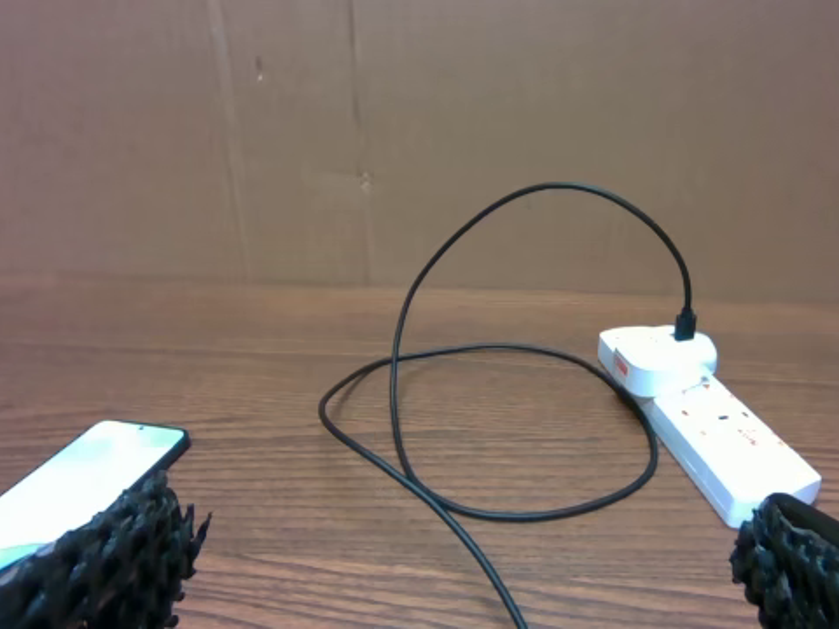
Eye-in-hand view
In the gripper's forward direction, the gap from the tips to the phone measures 19.4 cm.
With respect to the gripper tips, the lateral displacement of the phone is 25.1 cm left.
